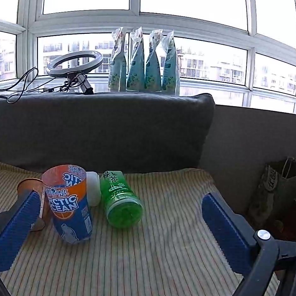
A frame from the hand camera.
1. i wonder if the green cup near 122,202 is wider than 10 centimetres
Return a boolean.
false
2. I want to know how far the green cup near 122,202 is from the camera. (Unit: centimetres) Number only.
30.7
